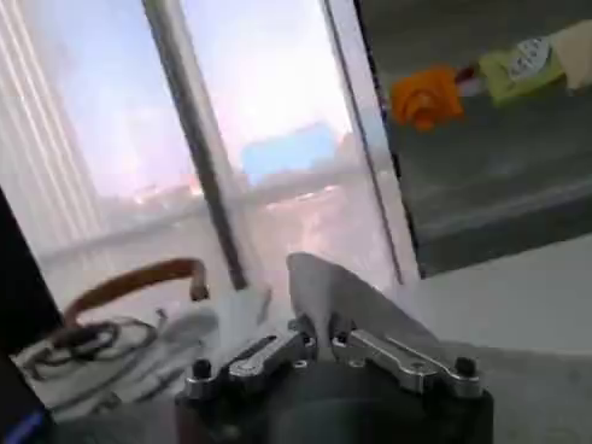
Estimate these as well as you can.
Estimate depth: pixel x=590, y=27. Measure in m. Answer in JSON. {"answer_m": 1.05}
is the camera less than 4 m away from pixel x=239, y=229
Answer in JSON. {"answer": true}
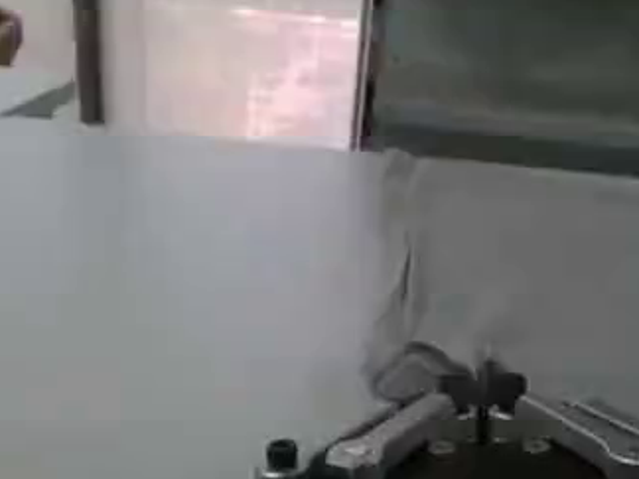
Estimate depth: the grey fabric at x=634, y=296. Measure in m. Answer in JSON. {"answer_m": 0.40}
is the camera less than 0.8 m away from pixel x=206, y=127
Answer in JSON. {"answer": false}
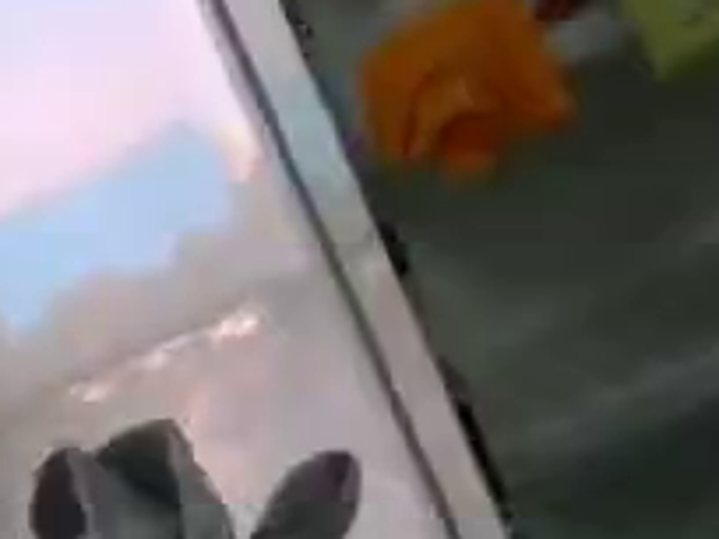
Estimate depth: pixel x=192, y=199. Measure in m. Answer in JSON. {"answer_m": 1.74}
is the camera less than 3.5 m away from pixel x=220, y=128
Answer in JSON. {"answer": true}
